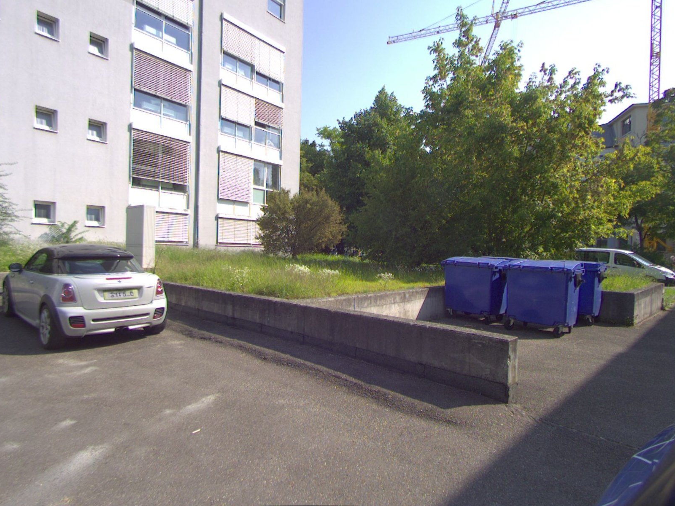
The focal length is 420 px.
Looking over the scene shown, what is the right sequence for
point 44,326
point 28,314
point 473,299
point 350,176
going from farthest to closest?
point 350,176 > point 473,299 > point 28,314 > point 44,326

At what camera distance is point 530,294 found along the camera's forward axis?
819 cm

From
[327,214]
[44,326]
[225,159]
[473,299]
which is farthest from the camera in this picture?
[225,159]

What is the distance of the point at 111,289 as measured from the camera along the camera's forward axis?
5806 millimetres

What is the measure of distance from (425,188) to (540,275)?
587 cm

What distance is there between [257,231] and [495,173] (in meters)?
12.6

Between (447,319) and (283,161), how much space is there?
53.5ft

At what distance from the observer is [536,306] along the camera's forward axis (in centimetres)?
813

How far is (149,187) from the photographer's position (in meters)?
17.1

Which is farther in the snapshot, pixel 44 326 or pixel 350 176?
pixel 350 176

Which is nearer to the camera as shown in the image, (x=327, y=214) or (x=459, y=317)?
(x=459, y=317)

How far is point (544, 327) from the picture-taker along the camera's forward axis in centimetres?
857

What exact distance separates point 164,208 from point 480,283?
1335 centimetres

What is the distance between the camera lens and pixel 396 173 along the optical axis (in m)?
15.1

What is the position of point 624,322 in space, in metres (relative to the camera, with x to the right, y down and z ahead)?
(6.15, 1.43, 9.46)

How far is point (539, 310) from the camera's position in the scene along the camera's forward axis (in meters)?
8.12

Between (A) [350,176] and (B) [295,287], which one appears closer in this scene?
(B) [295,287]

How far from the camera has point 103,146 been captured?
596 inches

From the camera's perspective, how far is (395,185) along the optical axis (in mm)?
14520

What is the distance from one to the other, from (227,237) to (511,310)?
14630 mm

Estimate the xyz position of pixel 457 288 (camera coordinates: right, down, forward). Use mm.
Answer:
(2576, 729, 9249)

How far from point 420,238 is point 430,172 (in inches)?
81.1

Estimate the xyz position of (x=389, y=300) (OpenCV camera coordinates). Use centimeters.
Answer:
(96, 85, 786)
